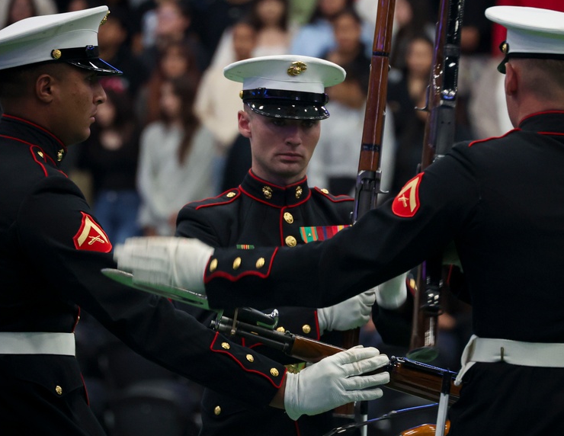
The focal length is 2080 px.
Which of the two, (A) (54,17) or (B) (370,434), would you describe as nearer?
(A) (54,17)

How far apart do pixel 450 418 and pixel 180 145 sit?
10.6 metres

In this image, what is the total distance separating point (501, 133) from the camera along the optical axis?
14.7m

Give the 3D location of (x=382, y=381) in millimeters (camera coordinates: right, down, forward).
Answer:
(277, 452, 5756)

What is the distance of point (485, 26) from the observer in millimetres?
15588

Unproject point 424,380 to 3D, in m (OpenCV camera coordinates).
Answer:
(0.41, 0.47, 5.98)

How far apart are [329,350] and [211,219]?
1.07 meters

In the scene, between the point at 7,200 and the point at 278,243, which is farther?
the point at 278,243

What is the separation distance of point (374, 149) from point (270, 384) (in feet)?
4.62

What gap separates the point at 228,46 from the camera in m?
16.3

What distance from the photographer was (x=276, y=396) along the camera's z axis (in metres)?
5.86

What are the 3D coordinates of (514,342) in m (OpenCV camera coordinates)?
(0.56, 0.30, 5.02)

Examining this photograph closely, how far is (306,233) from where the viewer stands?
23.5ft

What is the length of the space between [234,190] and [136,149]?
28.1 feet

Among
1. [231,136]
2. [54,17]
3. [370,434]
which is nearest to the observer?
[54,17]

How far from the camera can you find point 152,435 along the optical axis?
39.4 feet

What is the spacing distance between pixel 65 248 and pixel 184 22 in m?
11.7

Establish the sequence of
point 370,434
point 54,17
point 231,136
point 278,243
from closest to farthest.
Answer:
point 54,17 < point 278,243 < point 370,434 < point 231,136

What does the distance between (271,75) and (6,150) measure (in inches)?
67.4

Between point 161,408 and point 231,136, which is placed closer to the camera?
point 161,408

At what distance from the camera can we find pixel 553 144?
516 centimetres

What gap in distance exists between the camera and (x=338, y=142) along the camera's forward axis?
47.7 ft

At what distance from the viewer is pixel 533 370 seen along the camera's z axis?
16.3ft
